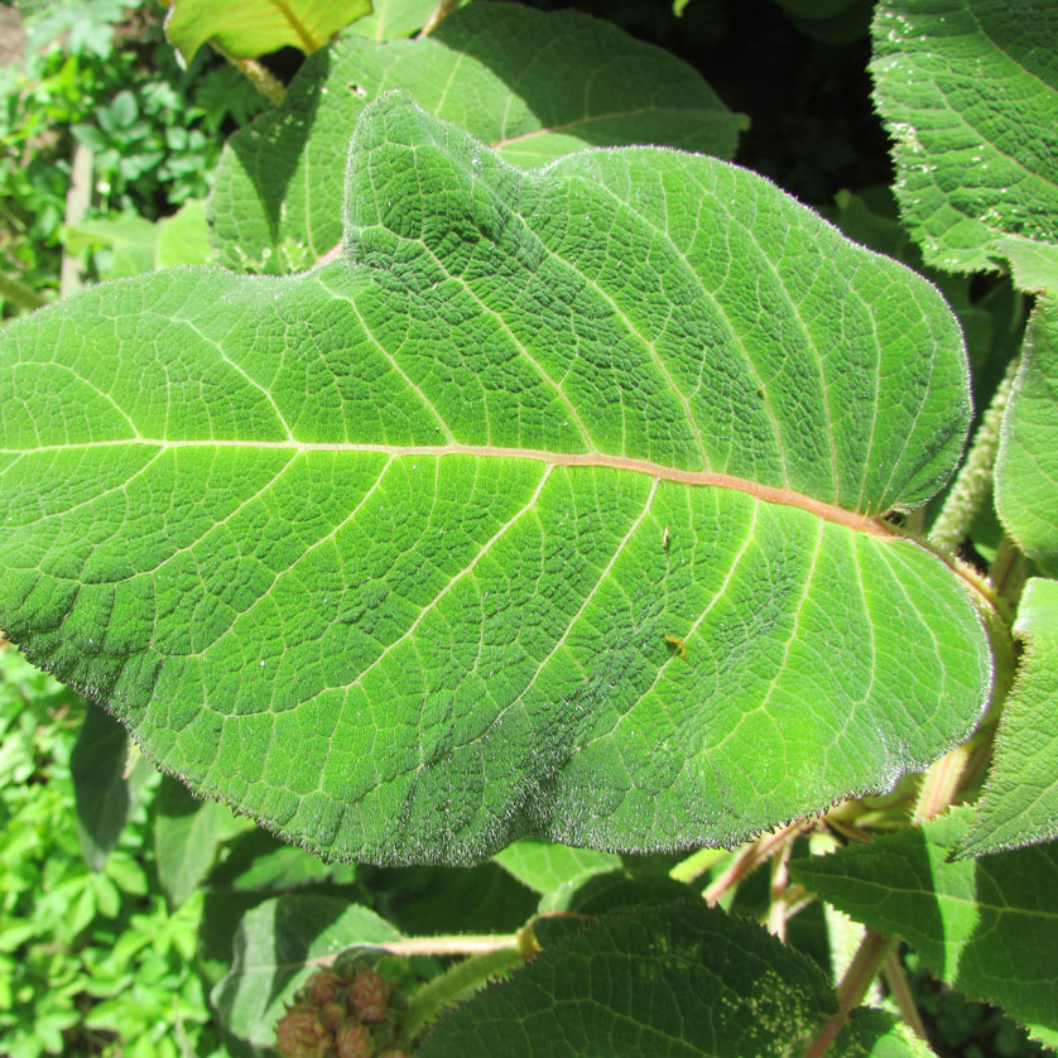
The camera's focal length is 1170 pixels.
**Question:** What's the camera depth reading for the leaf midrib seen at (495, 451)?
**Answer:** 0.169 metres

